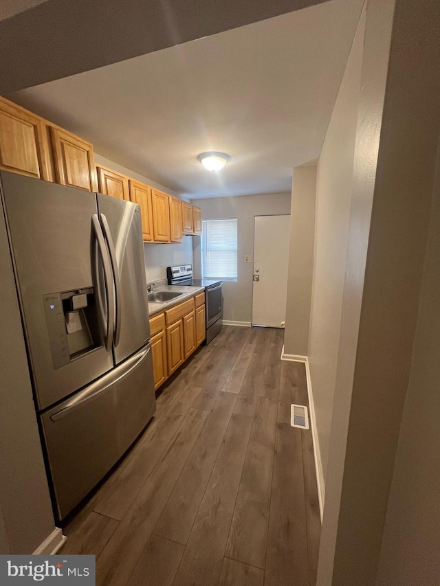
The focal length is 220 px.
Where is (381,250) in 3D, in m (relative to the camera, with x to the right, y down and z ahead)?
(0.36, -0.10, 0.51)

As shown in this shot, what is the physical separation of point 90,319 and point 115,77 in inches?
54.0

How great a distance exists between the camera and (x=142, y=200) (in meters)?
2.46

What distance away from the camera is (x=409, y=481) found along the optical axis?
1.77 feet

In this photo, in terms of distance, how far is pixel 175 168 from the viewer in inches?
105

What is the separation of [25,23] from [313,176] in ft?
8.77

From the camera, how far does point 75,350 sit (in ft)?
4.31

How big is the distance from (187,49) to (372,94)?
1.00 metres

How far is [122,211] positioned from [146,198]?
112 centimetres

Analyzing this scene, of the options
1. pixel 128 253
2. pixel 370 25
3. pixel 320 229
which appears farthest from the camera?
pixel 320 229

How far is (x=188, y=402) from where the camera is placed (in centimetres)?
223

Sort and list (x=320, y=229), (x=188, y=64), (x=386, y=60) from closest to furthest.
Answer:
(x=386, y=60), (x=188, y=64), (x=320, y=229)

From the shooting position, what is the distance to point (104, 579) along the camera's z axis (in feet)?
3.34

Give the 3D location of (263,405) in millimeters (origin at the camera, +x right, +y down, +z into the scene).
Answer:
(421, 1087, 2166)

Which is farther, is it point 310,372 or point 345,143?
point 310,372

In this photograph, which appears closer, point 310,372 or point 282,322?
point 310,372

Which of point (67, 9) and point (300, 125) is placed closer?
point (67, 9)

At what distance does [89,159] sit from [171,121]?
2.21 ft

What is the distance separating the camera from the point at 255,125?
174 centimetres

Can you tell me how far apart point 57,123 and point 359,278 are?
2262 millimetres

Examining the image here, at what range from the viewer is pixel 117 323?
1466 mm

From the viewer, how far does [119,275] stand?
4.82ft

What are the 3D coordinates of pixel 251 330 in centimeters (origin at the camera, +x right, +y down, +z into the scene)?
(61, 72, 425)
